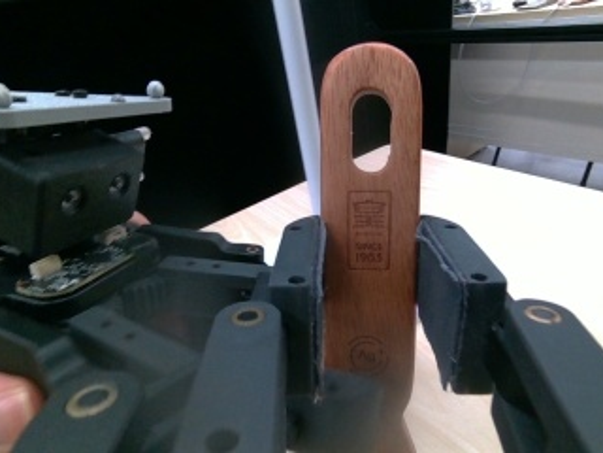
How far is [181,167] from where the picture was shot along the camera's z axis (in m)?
0.926

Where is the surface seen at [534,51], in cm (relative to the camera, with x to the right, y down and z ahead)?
(76.7, -57.5, 128.5)

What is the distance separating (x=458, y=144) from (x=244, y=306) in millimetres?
1913

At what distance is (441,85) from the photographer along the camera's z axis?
1.401 metres

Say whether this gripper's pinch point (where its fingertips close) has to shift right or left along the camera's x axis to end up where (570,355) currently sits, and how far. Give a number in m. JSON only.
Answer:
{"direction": "right", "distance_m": 0.021}

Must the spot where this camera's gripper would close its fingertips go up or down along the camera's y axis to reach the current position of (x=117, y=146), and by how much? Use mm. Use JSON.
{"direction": "up", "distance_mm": 36}

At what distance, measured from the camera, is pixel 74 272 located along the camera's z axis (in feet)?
0.450

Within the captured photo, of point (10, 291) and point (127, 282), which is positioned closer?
point (10, 291)

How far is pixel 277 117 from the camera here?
1023 mm

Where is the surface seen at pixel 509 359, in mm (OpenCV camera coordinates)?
(35, 22, 66)

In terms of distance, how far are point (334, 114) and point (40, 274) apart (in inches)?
4.12

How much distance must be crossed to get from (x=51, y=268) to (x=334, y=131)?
4.06 inches

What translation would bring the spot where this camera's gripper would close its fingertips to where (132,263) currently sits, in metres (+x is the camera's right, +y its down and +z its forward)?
(-0.077, 0.007, 0.039)

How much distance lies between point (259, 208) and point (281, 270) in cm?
53.6

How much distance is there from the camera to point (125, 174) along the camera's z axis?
0.155m

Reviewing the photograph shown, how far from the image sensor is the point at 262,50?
951 millimetres

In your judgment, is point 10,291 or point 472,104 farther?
point 472,104

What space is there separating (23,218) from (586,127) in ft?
5.034

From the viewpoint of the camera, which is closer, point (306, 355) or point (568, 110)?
point (306, 355)

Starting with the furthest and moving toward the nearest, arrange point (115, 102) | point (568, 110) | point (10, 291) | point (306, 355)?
point (568, 110)
point (115, 102)
point (10, 291)
point (306, 355)

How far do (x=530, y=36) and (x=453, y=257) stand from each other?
3.799 ft

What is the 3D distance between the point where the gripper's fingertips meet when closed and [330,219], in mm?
22

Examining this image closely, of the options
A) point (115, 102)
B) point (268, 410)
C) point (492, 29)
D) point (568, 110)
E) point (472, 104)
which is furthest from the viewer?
point (472, 104)

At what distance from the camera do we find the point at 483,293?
0.069 meters

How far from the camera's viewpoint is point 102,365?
0.349 ft

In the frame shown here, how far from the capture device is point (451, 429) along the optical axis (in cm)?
26.1

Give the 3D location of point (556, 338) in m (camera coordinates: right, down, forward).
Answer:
(0.039, 0.017, 0.059)
